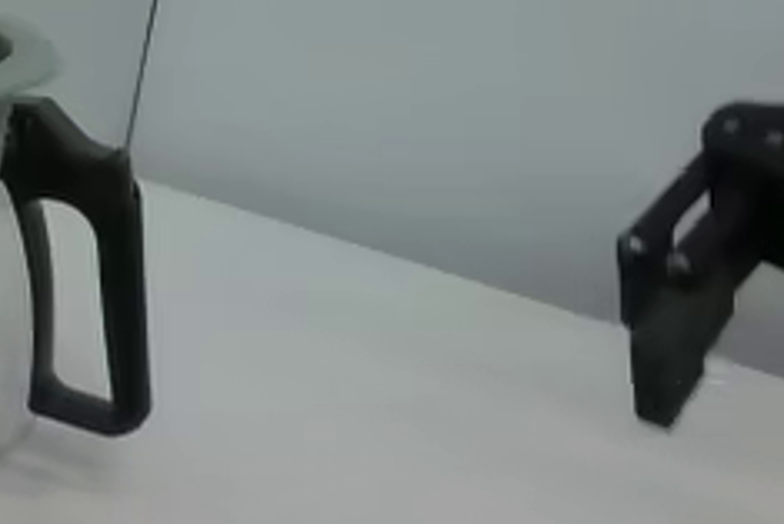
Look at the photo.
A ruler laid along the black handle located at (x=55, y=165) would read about 11 cm.
